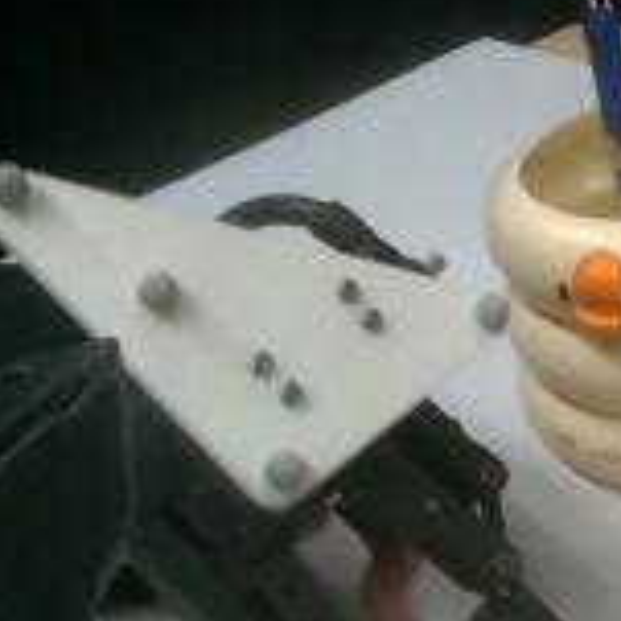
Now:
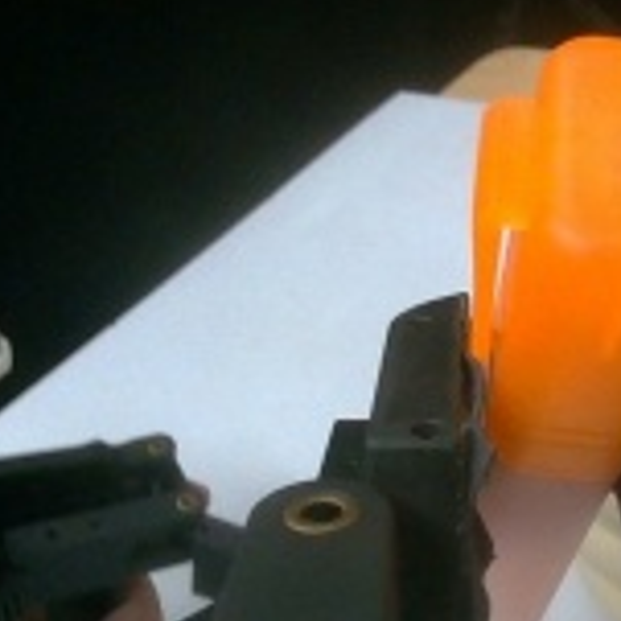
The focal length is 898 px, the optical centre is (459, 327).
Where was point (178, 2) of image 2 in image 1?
out of view
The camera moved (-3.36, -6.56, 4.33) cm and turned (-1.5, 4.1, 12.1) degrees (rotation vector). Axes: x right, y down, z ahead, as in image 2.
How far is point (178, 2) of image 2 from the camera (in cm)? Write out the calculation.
Same point in image 1: out of view, so can't triangulate
Depth by eye: about 105.1 cm
